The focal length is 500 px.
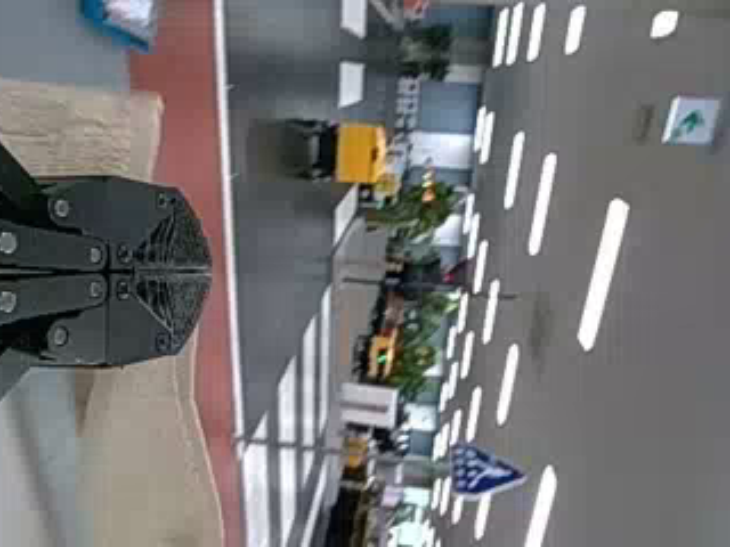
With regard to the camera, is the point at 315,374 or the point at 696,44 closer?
the point at 696,44

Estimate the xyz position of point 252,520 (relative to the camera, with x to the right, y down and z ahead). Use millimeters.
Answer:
(-934, 2056, 4110)

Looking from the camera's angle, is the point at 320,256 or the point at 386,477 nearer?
the point at 320,256

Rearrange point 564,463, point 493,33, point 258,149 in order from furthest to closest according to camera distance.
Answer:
point 493,33 → point 564,463 → point 258,149

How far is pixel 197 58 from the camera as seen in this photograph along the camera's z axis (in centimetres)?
244.8

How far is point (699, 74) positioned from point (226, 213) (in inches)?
113.04

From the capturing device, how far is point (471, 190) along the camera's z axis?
13664 mm

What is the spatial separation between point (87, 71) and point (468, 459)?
119.05 inches

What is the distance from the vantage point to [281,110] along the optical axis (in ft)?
12.928

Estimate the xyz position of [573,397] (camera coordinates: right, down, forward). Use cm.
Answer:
(187.0, 111.3, 436.4)

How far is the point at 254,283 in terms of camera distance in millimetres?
3674

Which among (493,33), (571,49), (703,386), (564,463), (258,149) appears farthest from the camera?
(493,33)

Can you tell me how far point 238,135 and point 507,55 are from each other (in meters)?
8.567

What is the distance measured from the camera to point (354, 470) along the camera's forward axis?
8.725 m

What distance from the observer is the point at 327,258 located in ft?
21.200

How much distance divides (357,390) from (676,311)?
5779 mm

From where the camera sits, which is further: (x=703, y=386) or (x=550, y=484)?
(x=550, y=484)

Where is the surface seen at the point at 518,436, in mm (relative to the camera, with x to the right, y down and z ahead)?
(1926, 2037, 6110)

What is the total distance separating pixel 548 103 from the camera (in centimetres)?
628.3

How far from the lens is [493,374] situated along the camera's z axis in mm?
8157

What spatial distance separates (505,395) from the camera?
7051 millimetres

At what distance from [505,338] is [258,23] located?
5.906m

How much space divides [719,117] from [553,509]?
12.035ft
